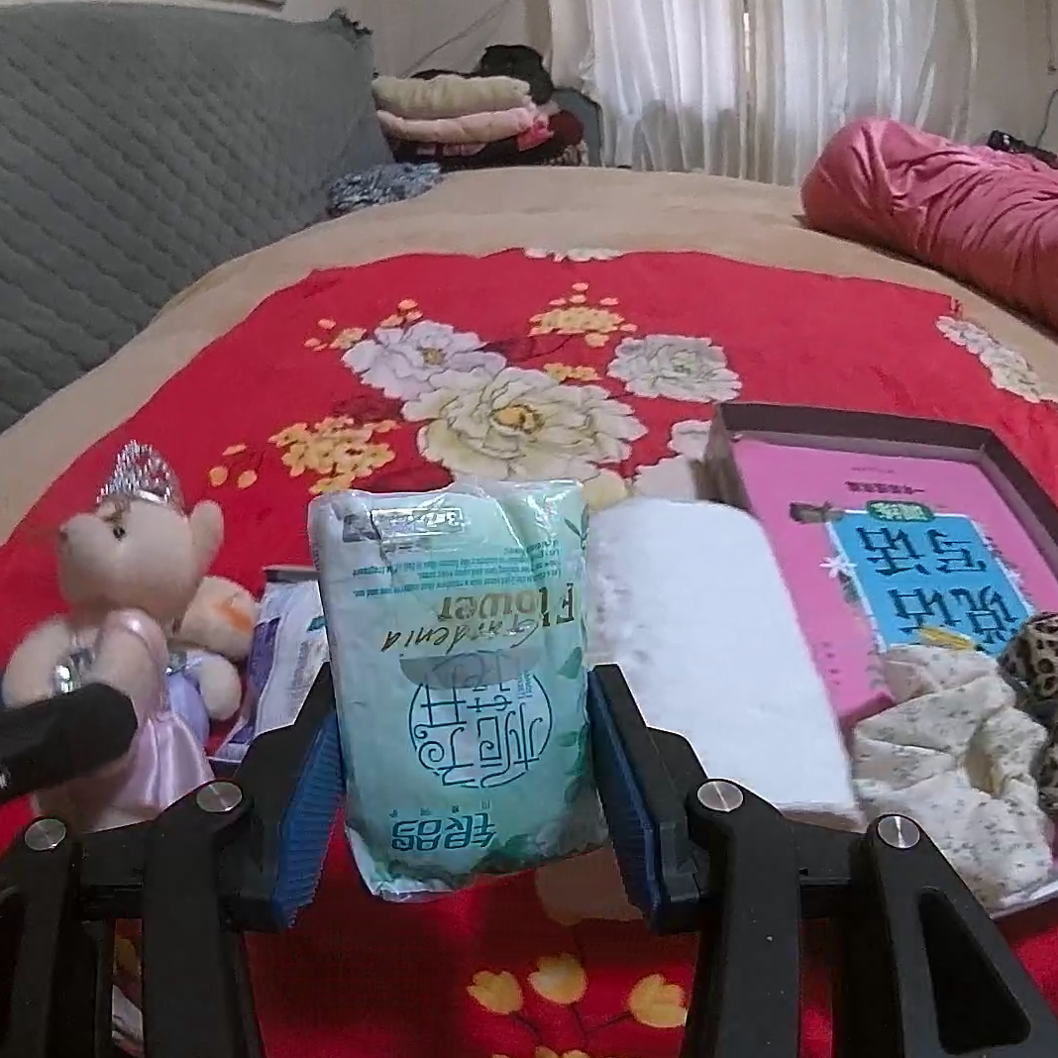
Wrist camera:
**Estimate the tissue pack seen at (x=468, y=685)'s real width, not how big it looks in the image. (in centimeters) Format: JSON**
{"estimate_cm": 4.4}

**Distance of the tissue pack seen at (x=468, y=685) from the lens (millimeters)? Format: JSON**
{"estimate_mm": 101}

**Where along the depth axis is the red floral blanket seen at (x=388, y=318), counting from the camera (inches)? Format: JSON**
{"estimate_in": 23.1}

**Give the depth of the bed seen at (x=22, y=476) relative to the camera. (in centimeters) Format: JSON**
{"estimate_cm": 41.9}

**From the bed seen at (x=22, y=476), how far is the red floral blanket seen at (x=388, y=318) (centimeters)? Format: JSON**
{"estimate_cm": 38.4}

